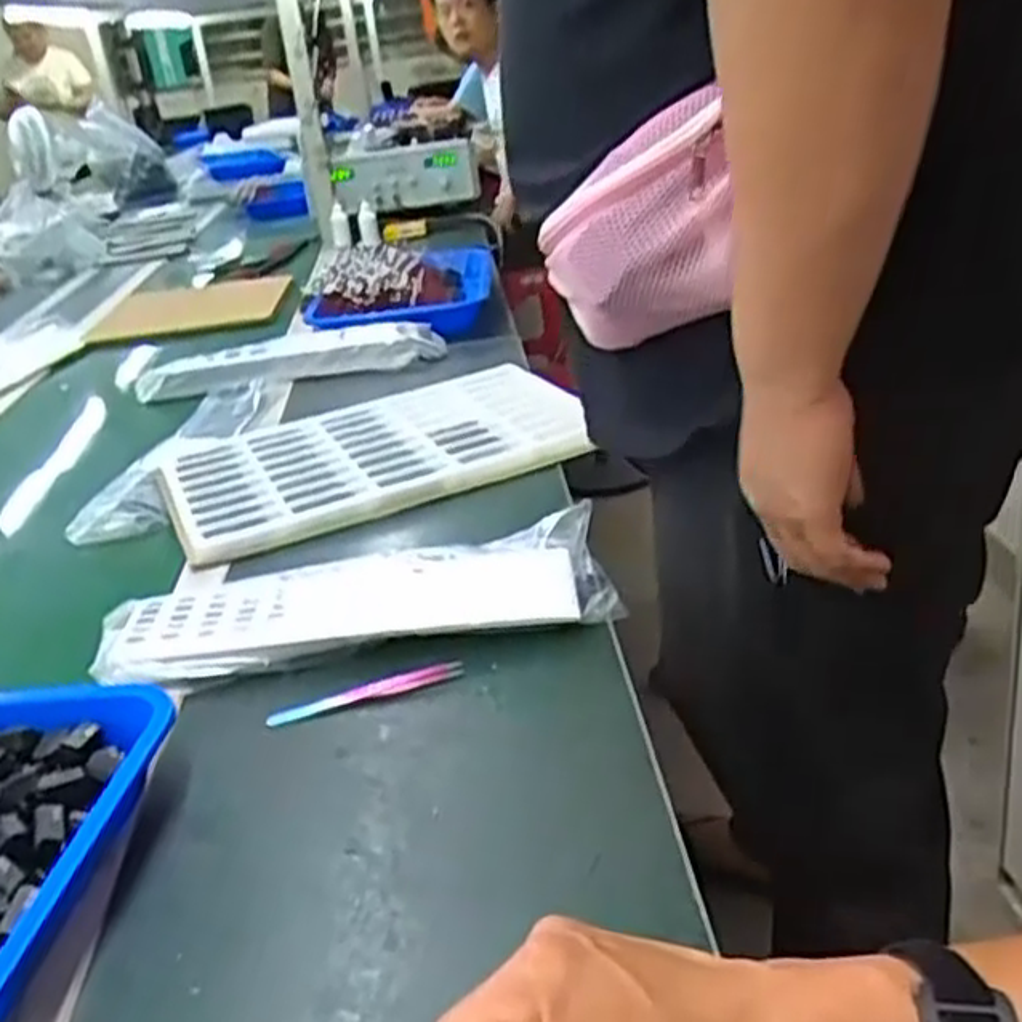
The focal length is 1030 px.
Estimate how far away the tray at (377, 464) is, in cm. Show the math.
Edge pixels: (170, 519), (578, 400)
Real span ≈ 42.3 cm
Span in pixels = √((578 − 170)² + (519 − 400)²) = 425 px
Distance from the camera = focal length × real span / span in pixels = 1030 × 42.3 / 425 = 102.5 cm
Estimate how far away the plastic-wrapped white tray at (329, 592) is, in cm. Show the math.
Edge pixels: (90, 673), (598, 562)
Real span ≈ 37.5 cm
Span in pixels = √((598 − 90)² + (673 − 562)²) = 520 px
Distance from the camera = focal length × real span / span in pixels = 1030 × 37.5 / 520 = 74.3 cm
